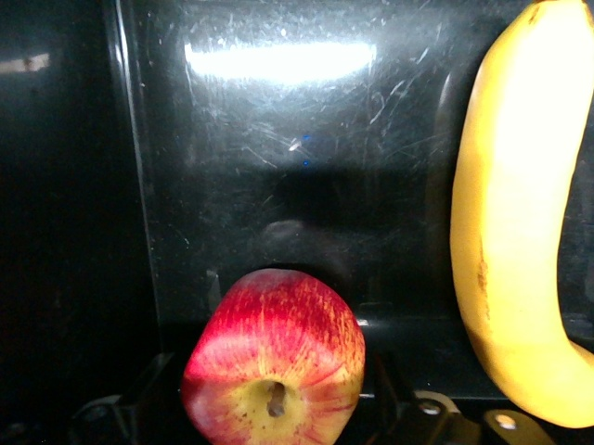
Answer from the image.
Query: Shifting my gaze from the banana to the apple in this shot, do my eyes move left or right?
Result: Left
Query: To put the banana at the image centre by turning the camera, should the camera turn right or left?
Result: Right
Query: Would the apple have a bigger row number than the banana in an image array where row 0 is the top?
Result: Yes
